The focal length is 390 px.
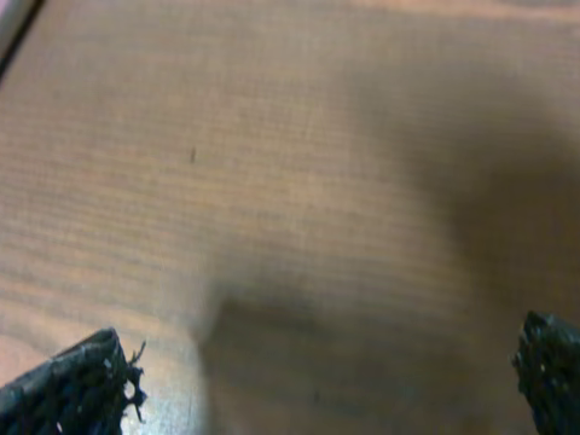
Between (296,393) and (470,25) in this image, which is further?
(470,25)

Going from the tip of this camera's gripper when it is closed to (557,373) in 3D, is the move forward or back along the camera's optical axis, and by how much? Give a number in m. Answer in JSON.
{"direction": "back", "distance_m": 0.020}

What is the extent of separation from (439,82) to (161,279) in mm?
131

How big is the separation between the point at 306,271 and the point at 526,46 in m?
0.132

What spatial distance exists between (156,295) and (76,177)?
62 mm

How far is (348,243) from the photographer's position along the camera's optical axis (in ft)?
0.443

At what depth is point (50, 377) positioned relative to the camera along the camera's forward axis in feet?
0.240

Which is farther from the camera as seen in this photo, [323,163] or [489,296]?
[323,163]

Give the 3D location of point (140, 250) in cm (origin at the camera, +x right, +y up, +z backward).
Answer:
(-5.3, -1.2, -14.3)

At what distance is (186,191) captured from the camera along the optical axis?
0.493ft

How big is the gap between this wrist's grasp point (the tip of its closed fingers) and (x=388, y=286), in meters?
0.044

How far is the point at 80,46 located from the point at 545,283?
21.7 cm

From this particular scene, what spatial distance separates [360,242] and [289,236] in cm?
2.5

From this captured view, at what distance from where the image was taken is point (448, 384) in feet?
0.378

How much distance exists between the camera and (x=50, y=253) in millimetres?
147

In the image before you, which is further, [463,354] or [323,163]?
[323,163]

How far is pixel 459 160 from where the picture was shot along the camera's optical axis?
142mm

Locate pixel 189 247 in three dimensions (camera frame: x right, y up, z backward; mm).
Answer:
(-36, -11, -142)

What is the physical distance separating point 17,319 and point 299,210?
0.104 m

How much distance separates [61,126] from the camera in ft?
0.555

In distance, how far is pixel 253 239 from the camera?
0.458ft

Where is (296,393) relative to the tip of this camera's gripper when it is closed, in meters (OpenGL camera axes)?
(-0.003, -0.019, -0.025)

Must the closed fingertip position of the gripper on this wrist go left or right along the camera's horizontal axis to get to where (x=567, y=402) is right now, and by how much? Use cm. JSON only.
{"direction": "right", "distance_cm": 5.1}

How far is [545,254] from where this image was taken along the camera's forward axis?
0.413 feet

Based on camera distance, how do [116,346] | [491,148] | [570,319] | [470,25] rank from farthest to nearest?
[470,25]
[491,148]
[570,319]
[116,346]

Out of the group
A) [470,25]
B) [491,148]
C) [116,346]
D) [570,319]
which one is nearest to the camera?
[116,346]

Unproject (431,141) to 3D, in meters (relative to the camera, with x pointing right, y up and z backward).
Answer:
(0.054, 0.029, -0.146)
